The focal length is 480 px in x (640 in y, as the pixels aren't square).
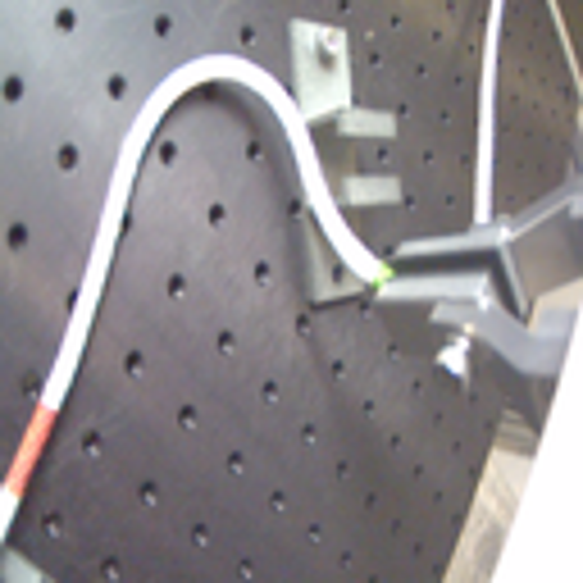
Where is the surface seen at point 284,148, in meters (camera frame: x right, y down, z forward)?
(-0.004, -0.044, 0.185)

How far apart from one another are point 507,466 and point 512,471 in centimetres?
1.8

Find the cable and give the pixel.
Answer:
[216,70]

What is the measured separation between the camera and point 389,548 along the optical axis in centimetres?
22.9

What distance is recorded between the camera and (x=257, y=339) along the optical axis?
18.0 cm

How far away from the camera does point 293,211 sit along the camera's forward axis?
0.195 m

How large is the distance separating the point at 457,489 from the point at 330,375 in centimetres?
11.8

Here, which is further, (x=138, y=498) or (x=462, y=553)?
(x=462, y=553)

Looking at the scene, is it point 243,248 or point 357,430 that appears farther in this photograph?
point 357,430

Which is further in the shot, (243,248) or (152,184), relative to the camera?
(243,248)

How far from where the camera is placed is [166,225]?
0.517 ft

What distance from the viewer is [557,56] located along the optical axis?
1.149 feet

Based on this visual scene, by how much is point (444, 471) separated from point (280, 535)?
0.111 metres

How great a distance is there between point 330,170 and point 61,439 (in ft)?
0.418

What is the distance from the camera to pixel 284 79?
18.5 centimetres

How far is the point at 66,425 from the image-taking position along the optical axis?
138 mm

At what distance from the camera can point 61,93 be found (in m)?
0.135

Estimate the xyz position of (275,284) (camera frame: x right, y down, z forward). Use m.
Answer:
(-0.008, -0.003, 0.184)
